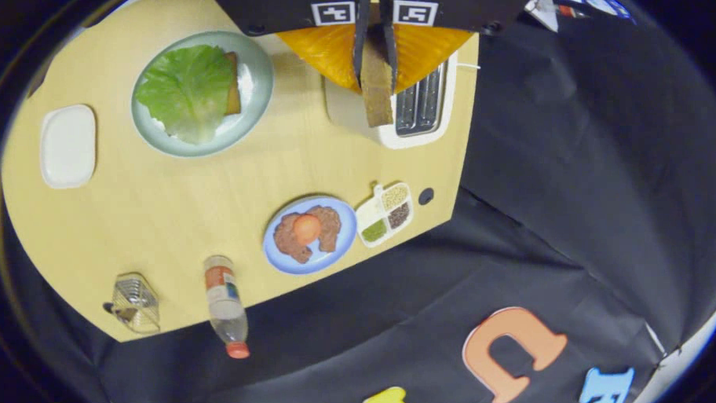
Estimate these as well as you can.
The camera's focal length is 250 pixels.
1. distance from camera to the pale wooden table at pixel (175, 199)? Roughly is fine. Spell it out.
three hundred forty-six millimetres
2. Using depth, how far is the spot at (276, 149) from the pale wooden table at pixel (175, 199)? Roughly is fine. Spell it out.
two hundred three millimetres
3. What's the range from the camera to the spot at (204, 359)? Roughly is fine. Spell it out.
four hundred ninety millimetres
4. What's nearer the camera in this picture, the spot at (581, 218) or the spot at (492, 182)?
the spot at (581, 218)
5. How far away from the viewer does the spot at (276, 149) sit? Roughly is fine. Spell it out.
three hundred ninety-seven millimetres
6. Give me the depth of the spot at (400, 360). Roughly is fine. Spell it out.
five hundred thirty-three millimetres
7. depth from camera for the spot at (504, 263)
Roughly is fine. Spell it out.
seven hundred forty-three millimetres
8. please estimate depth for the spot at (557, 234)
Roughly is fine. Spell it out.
seven hundred eighteen millimetres
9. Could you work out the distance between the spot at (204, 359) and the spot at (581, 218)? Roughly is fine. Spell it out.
one thousand three hundred fifty-six millimetres
